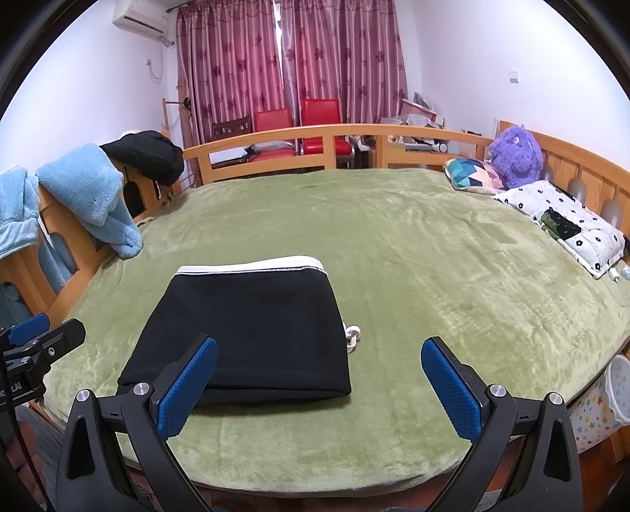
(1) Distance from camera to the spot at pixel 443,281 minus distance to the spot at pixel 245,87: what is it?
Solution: -142.1 centimetres.
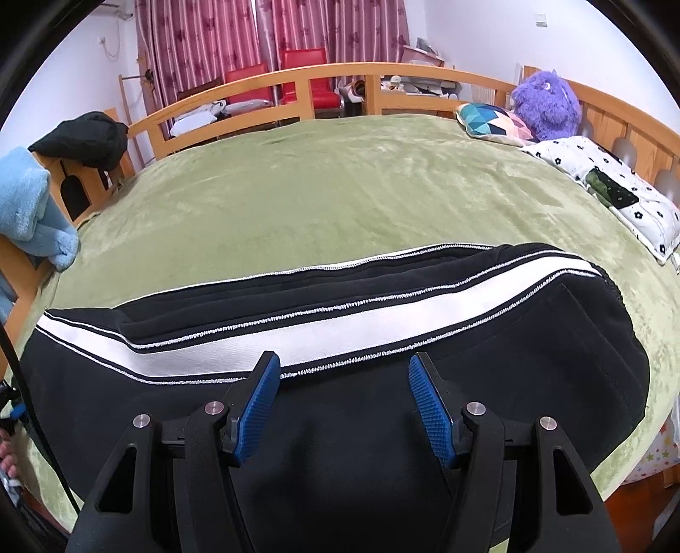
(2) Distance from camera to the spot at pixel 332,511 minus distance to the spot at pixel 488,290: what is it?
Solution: -8.8 centimetres.
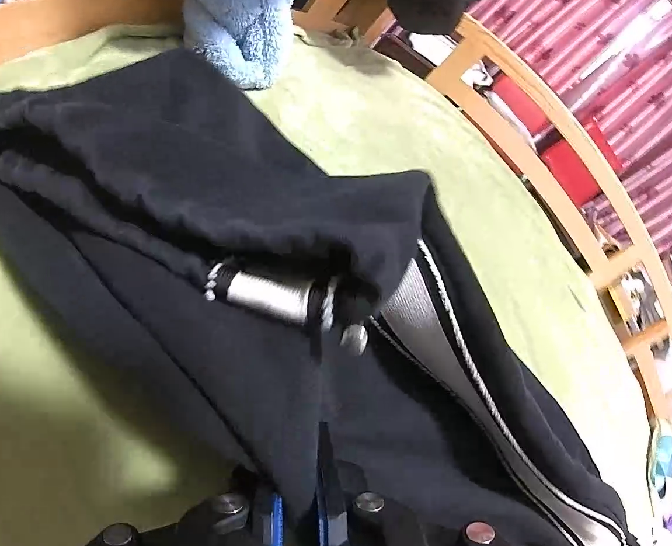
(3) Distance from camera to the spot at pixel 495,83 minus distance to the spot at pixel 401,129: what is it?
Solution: 111.5 centimetres.
